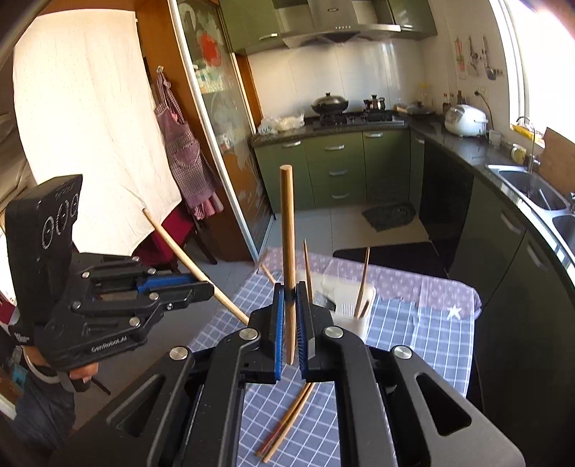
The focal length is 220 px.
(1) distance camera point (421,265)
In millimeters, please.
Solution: 1304 millimeters
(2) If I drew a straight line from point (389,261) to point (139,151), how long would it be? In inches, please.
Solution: 67.2 inches
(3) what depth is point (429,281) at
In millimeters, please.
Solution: 456 millimeters
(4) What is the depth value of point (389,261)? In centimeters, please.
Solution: 143.9 centimeters
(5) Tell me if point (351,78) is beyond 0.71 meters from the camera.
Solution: Yep
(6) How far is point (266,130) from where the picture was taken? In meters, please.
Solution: 1.814 meters
